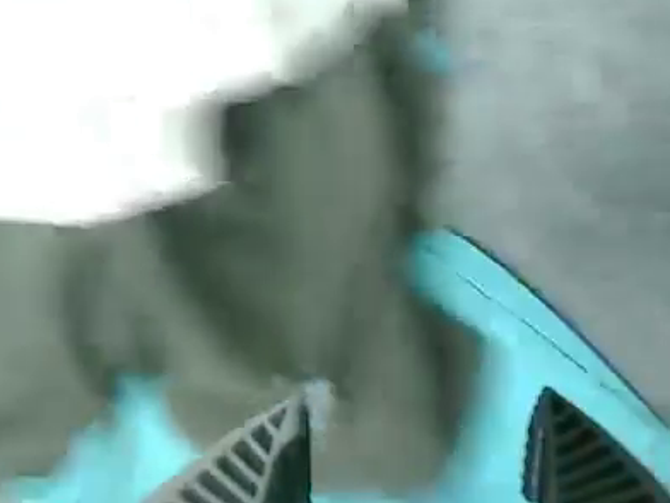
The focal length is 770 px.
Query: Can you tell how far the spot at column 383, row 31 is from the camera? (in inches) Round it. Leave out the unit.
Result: 10
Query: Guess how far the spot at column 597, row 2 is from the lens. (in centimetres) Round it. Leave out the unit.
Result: 26
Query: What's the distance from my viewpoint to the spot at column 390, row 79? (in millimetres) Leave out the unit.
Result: 247
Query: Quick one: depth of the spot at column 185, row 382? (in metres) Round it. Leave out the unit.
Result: 0.21
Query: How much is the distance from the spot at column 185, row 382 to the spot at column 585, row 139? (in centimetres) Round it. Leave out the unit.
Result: 15
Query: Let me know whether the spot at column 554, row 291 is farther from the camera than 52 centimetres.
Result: no
